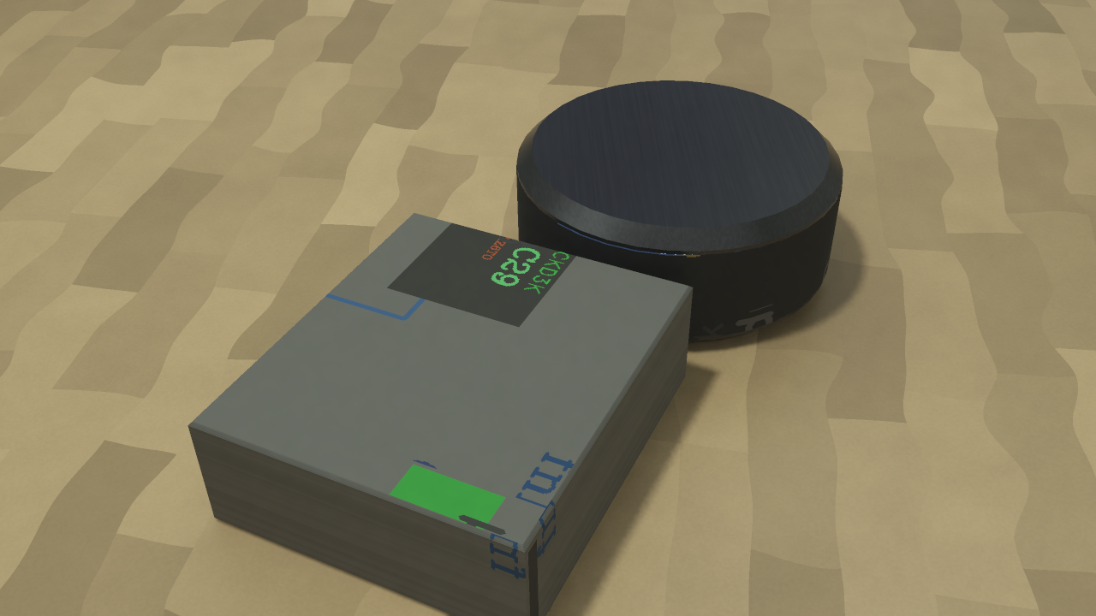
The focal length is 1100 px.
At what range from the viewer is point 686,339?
25.8 cm

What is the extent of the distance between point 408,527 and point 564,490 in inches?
1.16

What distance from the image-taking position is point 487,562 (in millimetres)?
197

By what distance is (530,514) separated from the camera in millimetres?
196

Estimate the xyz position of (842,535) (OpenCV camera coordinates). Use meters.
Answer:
(0.061, 0.047, 0.229)

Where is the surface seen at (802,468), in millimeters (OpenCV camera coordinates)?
(56, 36, 244)

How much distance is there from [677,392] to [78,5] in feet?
1.086

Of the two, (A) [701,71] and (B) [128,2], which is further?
(B) [128,2]

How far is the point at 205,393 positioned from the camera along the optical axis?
26.6 cm

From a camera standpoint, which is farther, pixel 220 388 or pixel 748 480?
pixel 220 388

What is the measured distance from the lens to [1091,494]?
0.237 meters

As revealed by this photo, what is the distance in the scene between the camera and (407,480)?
0.667 ft

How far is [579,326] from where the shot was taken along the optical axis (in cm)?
23.9

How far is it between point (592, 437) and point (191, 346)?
121mm

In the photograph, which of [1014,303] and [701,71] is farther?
[701,71]

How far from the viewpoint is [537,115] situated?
377 millimetres

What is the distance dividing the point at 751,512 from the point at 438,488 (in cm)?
7.2
